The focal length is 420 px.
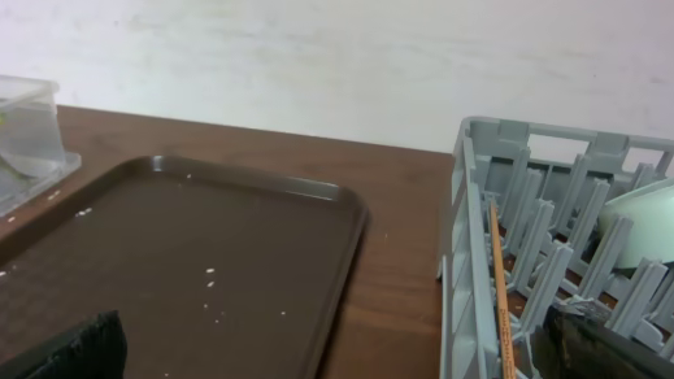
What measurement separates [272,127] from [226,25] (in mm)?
159

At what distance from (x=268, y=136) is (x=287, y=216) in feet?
0.724

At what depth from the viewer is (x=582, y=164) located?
45.1 cm

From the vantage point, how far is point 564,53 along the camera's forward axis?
530 mm

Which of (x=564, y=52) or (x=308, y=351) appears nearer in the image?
(x=308, y=351)

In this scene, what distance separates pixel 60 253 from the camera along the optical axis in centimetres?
36.6

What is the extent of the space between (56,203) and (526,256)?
1.513ft

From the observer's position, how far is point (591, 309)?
0.340m

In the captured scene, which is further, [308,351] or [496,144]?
[496,144]

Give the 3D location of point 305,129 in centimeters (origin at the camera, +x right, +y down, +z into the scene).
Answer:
(-4.7, -9.1, 63.8)

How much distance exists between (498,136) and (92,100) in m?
0.629

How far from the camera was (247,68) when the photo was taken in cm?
61.1

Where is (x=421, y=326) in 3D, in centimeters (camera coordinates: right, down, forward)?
(6.5, 10.6, 32.9)

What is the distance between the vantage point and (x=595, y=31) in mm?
513

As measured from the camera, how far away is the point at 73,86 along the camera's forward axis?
26.75 inches

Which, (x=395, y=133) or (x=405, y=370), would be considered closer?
(x=405, y=370)

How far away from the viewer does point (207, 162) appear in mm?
509

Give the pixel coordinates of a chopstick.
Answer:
(501, 303)
